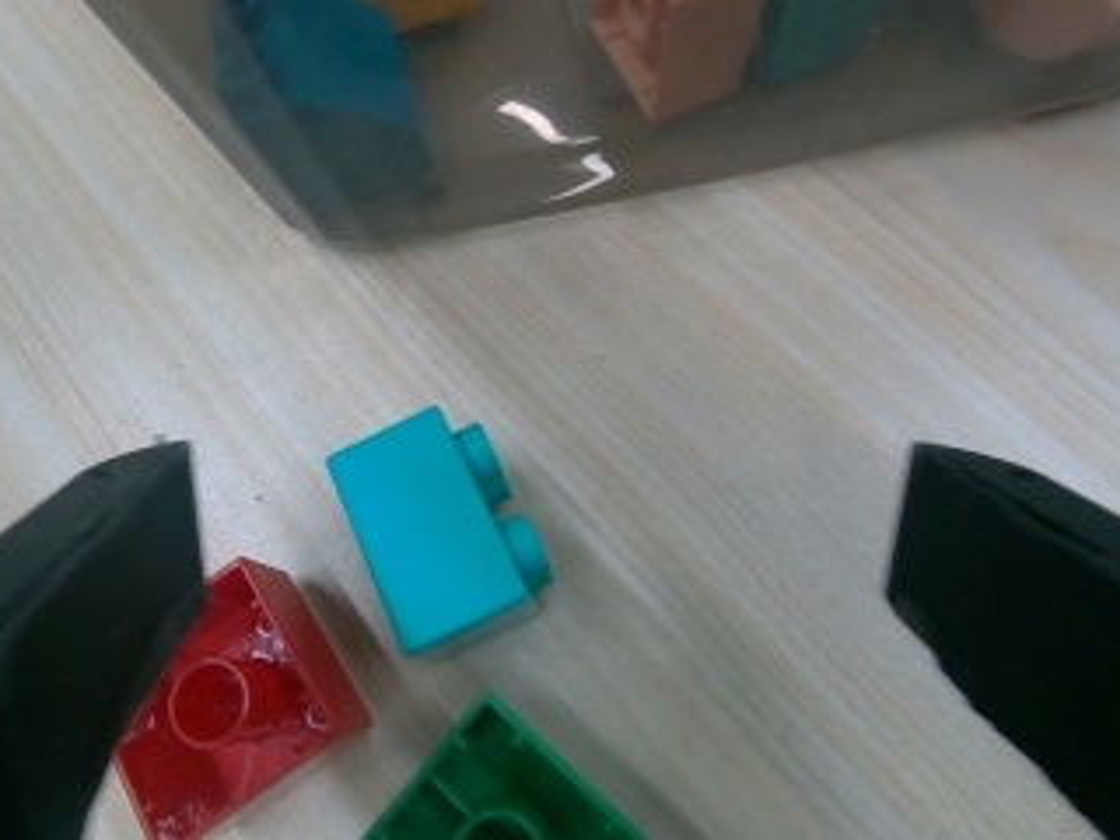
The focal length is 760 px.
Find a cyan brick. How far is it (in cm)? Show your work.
Pixel: (432, 526)
Edge pixels: (392, 429), (485, 622)
Apparent span = sqrt((485 - 392)**2 + (622 - 429)**2) = 214 px
Physical span ~ 3.1 cm
Depth = focal length * physical span / apparent span = 760 * 3.1 / 214 = 11.0 cm
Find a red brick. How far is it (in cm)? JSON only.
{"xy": [236, 687], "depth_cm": 11.9}
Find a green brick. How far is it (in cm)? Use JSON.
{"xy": [502, 789], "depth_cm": 11.1}
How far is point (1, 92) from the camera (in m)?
0.19
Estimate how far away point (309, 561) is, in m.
0.14
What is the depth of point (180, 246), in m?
0.17
